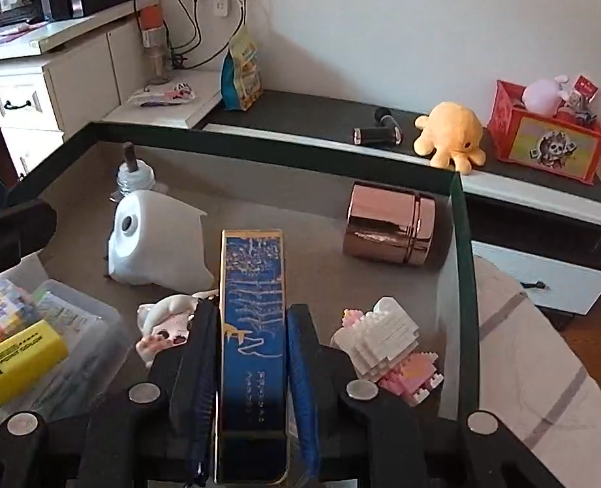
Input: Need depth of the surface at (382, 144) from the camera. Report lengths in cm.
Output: 95.6 centimetres
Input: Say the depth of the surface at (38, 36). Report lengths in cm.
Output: 72.9 centimetres
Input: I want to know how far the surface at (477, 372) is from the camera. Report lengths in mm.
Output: 142 millimetres
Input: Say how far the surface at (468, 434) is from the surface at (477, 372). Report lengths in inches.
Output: 3.2 inches
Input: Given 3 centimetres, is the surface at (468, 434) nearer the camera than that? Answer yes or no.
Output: no
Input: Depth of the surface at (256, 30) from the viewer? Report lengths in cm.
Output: 109.6 centimetres
